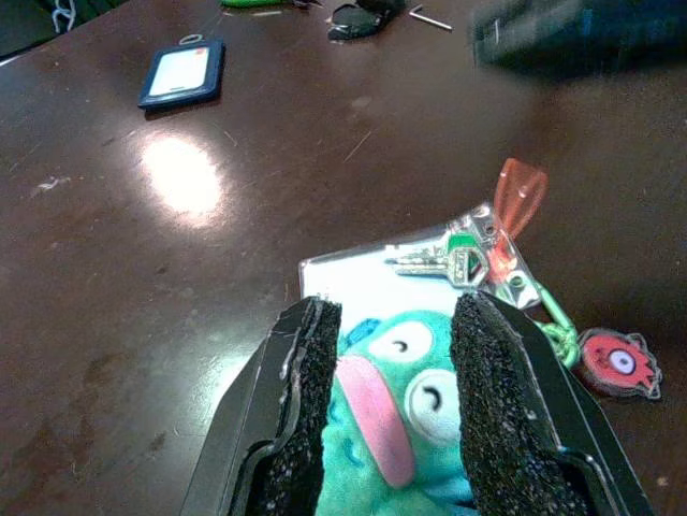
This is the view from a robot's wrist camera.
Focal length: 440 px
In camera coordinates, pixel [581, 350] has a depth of 174 millimeters.
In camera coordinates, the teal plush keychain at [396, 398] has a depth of 138 millimeters.
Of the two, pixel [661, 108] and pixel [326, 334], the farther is pixel [661, 108].
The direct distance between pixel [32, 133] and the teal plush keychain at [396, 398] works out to 445 millimeters.
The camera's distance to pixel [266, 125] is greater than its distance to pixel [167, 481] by 160 millimeters.
